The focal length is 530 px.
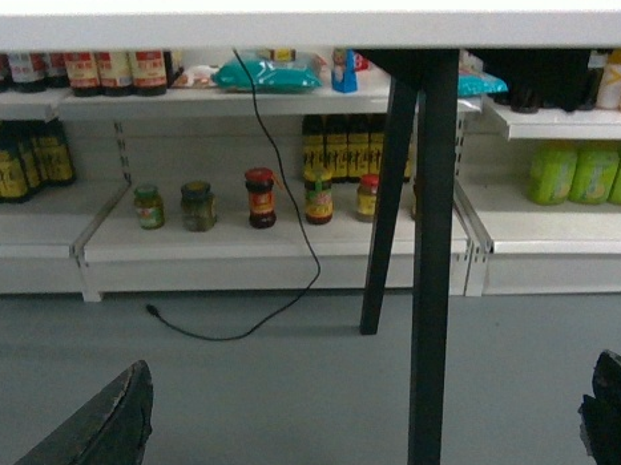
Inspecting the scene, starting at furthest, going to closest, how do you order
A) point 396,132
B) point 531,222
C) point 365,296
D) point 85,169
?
point 85,169 > point 531,222 > point 365,296 > point 396,132

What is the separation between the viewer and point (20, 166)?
1.416 m

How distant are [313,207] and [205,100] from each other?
1.165 feet

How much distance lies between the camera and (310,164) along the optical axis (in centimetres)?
150.1

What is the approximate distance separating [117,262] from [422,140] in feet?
2.988

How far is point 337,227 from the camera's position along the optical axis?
129.6 centimetres

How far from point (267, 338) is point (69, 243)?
0.515 m

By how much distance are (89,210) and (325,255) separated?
25.27 inches

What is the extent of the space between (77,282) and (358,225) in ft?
2.287

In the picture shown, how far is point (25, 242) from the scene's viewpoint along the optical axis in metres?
1.252

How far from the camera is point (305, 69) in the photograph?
3.726ft

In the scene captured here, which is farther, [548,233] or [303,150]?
[303,150]

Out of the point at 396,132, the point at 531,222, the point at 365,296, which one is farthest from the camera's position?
the point at 531,222

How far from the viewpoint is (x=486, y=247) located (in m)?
1.248

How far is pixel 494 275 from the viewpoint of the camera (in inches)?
51.17

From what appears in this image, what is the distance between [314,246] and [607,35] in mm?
925

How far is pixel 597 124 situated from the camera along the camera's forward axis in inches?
45.45

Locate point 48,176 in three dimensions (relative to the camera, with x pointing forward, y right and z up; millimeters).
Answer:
(1522, -746, 161)

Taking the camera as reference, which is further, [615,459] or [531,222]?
[531,222]

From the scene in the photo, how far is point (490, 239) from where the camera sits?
1.242 metres

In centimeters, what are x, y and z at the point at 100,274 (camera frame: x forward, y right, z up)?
(127.7, -50.5, -10.1)

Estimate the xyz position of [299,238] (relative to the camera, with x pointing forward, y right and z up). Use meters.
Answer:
(1.257, -0.026, -0.014)

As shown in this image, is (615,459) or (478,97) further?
(478,97)
